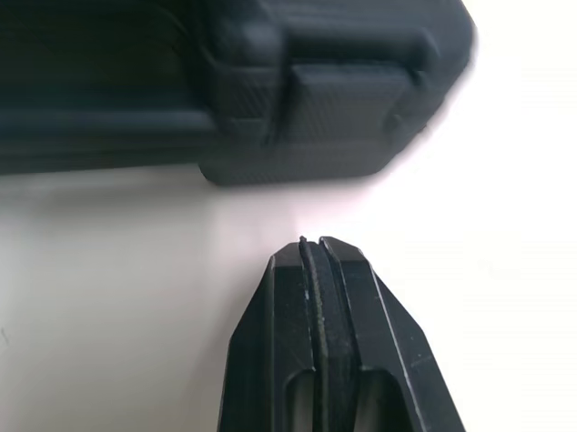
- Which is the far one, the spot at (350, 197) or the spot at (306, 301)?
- the spot at (350, 197)
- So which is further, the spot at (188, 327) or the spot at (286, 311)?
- the spot at (188, 327)
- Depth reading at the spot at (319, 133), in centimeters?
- 8.2 cm
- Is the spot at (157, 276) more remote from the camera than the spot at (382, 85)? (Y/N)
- Y
